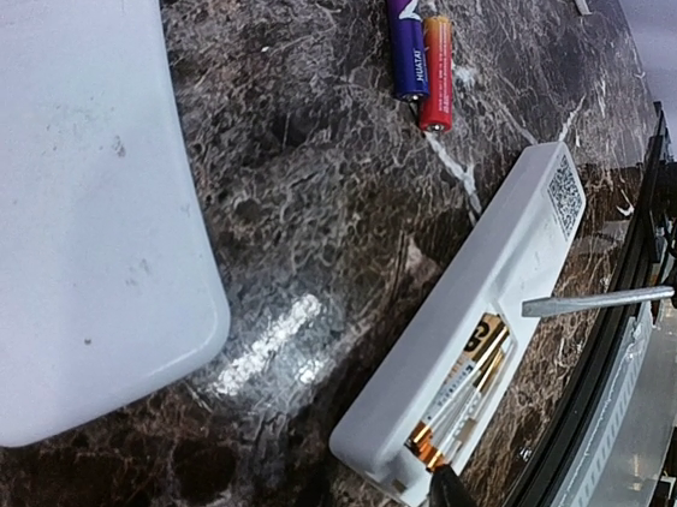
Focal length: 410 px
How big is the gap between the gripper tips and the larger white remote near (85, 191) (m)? The fingertips are 0.090 m from the larger white remote near (85, 191).
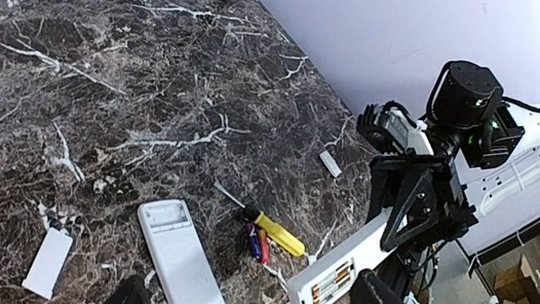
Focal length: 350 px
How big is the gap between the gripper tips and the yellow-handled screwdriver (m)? The fingertips are 0.338 m from the yellow-handled screwdriver.
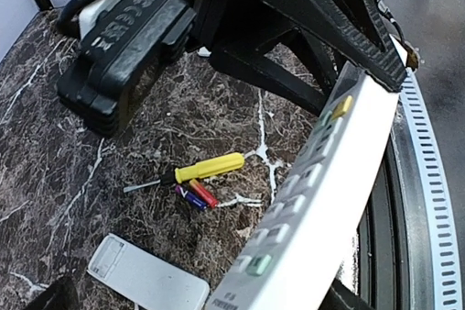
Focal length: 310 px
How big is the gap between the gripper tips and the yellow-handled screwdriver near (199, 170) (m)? The fingertips are 0.268 m from the yellow-handled screwdriver near (199, 170).
